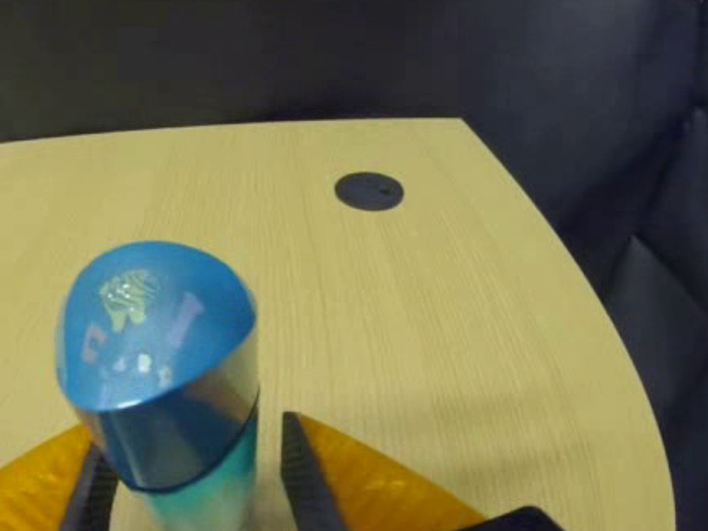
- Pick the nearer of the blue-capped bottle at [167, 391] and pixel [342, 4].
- the blue-capped bottle at [167, 391]
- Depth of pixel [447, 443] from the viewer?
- 26.2 cm
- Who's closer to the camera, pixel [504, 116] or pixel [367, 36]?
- pixel [367, 36]
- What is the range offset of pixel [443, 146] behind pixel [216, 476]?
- 41.9 cm
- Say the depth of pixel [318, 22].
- 50.6 cm
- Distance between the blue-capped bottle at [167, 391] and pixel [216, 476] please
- 4.2 cm
